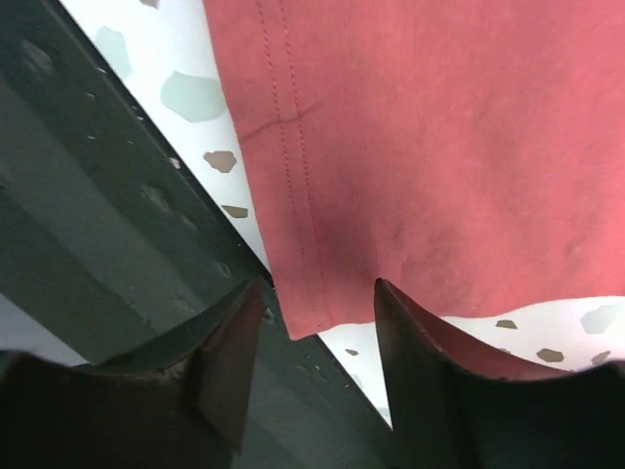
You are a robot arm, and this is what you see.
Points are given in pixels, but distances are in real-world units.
<question>I want to know how far the spot at pixel column 474, row 243 is from the spot at pixel column 69, row 190.</question>
<answer>152 mm</answer>
<question>What's the distance to the spot at pixel column 567, row 190 from the camera position?</question>
<answer>132 mm</answer>
<question>Who is nearer to the camera, the spot at pixel column 355, row 308 or the spot at pixel column 474, row 243?</question>
<answer>The spot at pixel column 474, row 243</answer>
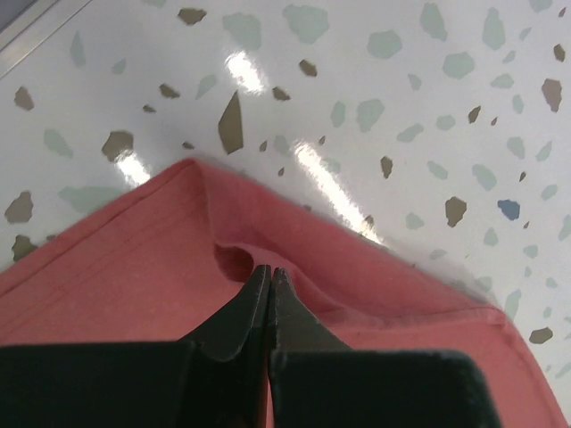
<question>I want to know how far the spot at pixel column 439, row 212 is from the spot at pixel column 155, row 23.</question>
<answer>192 mm</answer>
<question>What's the distance to the spot at pixel column 422, row 130 from the camera position?</question>
<answer>203 mm</answer>
<question>Who is nearer to the camera, the spot at pixel column 490, row 41 or the spot at pixel column 445, row 338?</question>
<answer>The spot at pixel column 490, row 41</answer>
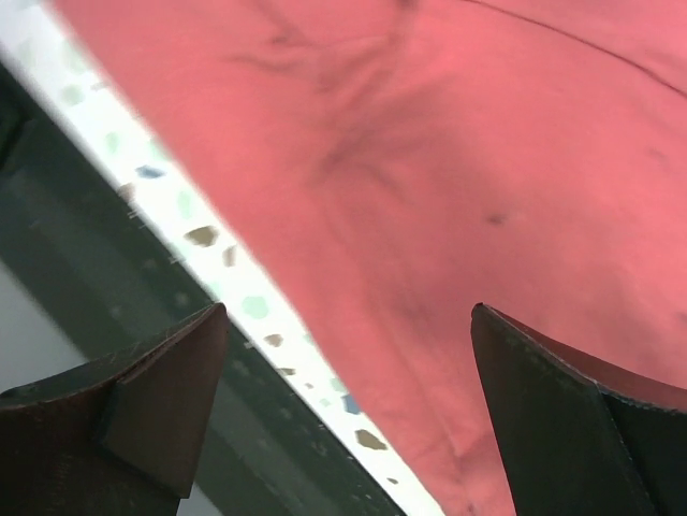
<question>I want to know how far the spot at pixel column 615, row 125 is from the spot at pixel column 623, row 186.</question>
<answer>25 mm</answer>
<question>What's the distance to the spot at pixel column 661, row 361 from the camera position?</question>
<answer>191 mm</answer>
<question>Who is nearer to the camera, the spot at pixel column 307, row 432 or the spot at pixel column 623, row 186?</question>
<answer>The spot at pixel column 623, row 186</answer>
